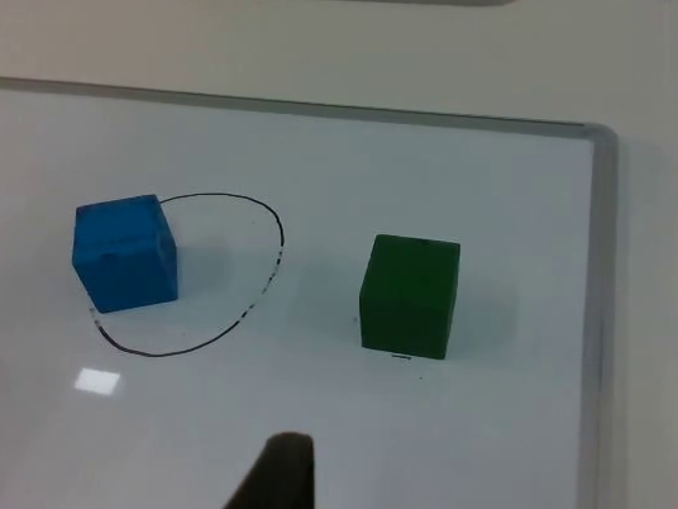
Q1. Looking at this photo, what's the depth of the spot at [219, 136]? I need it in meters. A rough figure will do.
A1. 0.60 meters

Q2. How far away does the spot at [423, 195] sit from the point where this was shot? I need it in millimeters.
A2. 534 millimeters

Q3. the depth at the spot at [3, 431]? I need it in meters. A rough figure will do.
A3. 0.43 meters

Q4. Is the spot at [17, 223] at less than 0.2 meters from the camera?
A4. no

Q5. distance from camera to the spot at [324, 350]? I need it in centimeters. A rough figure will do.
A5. 45 centimeters

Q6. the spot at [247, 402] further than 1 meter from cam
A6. no

